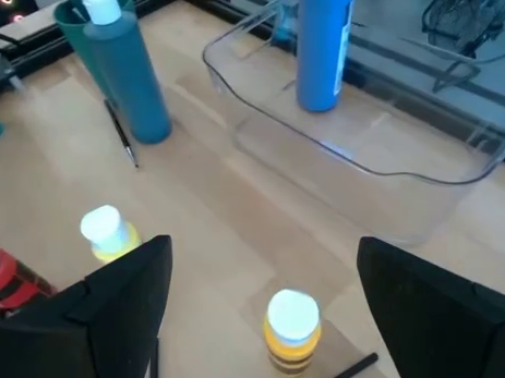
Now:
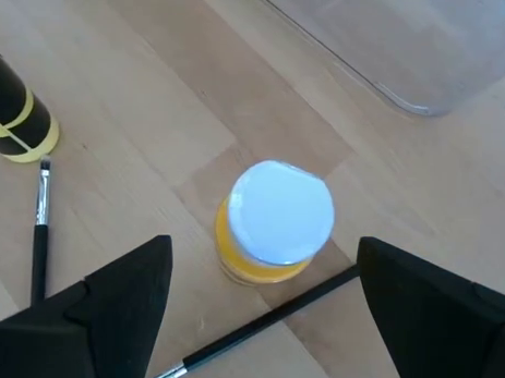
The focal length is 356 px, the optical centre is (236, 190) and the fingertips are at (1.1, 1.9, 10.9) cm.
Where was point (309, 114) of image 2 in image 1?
[325, 253]
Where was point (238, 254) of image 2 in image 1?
[277, 337]
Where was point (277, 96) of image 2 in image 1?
[302, 242]
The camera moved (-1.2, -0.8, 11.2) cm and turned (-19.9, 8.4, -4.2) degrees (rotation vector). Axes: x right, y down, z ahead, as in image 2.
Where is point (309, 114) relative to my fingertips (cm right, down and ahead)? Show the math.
In image 1: (325, 253)
Lens distortion: small
With the camera's turn undone = (325, 253) rotated by (19.9, -8.4, 4.2) degrees = (270, 132)
Shift in x = 270 - 309 = -39 px
Pixels from centre = 270 - 236 = 34 px
Depth = (focal length × move right - pixels from centre × move ahead) / shift = (356 × (-1.2) - 34 × 11.2) / (-39) = (-427.2 - 380.8) / (-39) = -808 / (-39) = 20.7 cm
Right of the camera = (x - centre x) × depth / focal length = (309 - 236) × 20.7 / 356 = 4.2 cm
Down from the camera = (y - centre y) × depth / focal length = (114 - 190) × 20.7 / 356 = -4.4 cm
From the fingertips = (right, down, depth) - fingertips = (4.2, -4.4, 20.7) - (1.1, 1.9, 10.9) = (3.1, -6.3, 9.8) cm
Would the fingertips close on that exact spot? no
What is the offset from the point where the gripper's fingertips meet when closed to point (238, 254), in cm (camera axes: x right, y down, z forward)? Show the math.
In image 1: (277, 337)
Lens distortion: small
With the camera's turn undone = (277, 337) rotated by (19.9, -8.4, 4.2) degrees = (217, 206)
Shift in y = 206 - 254 = -48 px
Pixels from centre = 206 - 190 = 16 px
Depth = (focal length × move down - pixels from centre × move ahead) / shift = (356 × (-0.8) - 16 × 11.2) / (-48) = (-284.8 - 179.2) / (-48) = -464 / (-48) = 9.7 cm
Right of the camera = (x - centre x) × depth / focal length = (238 - 236) × 9.7 / 356 = 0.1 cm
Down from the camera = (y - centre y) × depth / focal length = (254 - 190) × 9.7 / 356 = 1.7 cm
From the fingertips = (right, down, depth) - fingertips = (0.1, 1.7, 9.7) - (1.1, 1.9, 10.9) = (-1.0, -0.2, -1.2) cm
Would the fingertips close on that exact spot? yes
